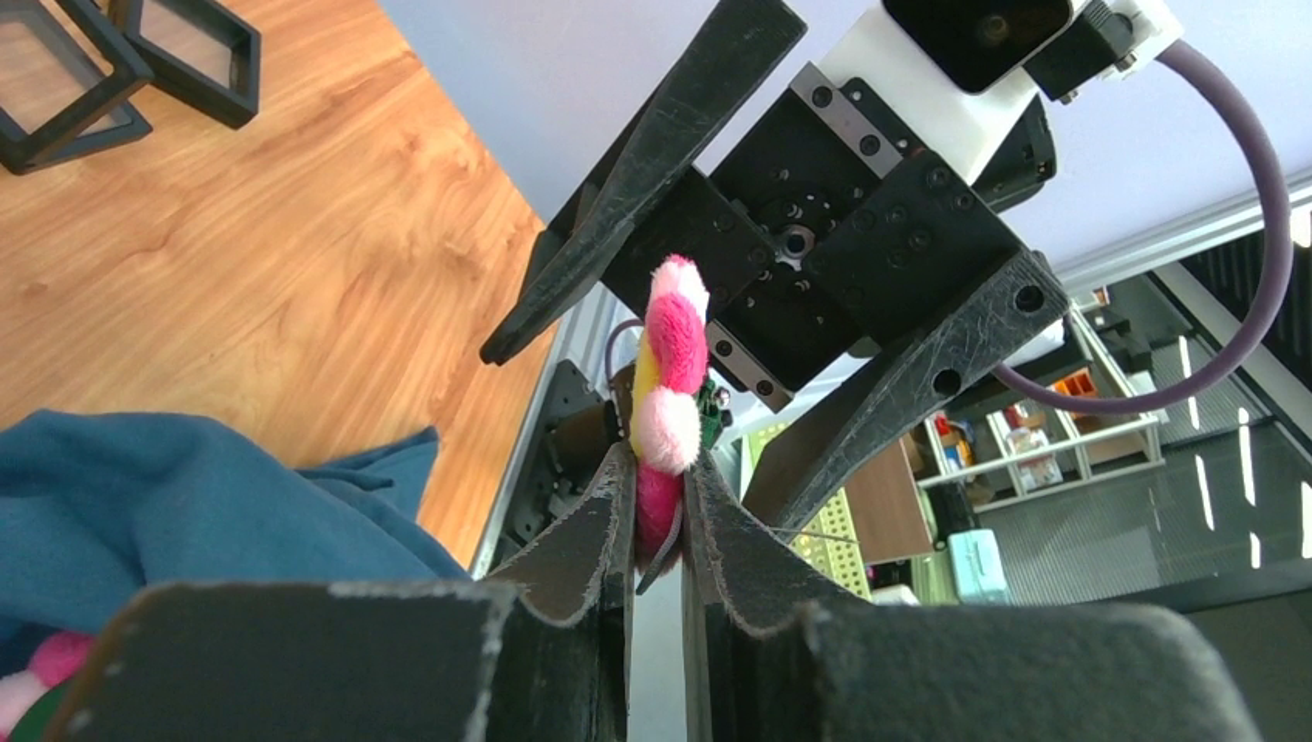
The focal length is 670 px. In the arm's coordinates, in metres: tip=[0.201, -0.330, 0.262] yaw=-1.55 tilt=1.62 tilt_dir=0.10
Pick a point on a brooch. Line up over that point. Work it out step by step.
Brooch: at (670, 387)
Where the gripper would land: (102, 682)
Error right in the image ≈ -0.024 m (measured parallel to the ground, though from here the point appears right of the landing spot)
Error up in the image ≈ -0.007 m (measured parallel to the ground, though from here the point appears above the landing spot)
Image right, in the arm's axes = (cos(yaw), sin(yaw)) = (cos(-1.55), sin(-1.55)) = (0.021, -1.000)
Image up, in the arm's axes = (-sin(yaw), cos(yaw)) = (1.000, 0.021)
Move = error right × image right + error up × image up = -0.024 × (0.021, -1.000) + (-0.007) × (1.000, 0.021) = (-0.008, 0.024) m
New position = tip + move = (0.201, -0.330) + (-0.008, 0.024) = (0.193, -0.306) m
Distance to move = √((-0.008)² + 0.024²) = 0.025 m
Lined up already (within 0.02 m)? 0.025 ≥ 0.02, so no
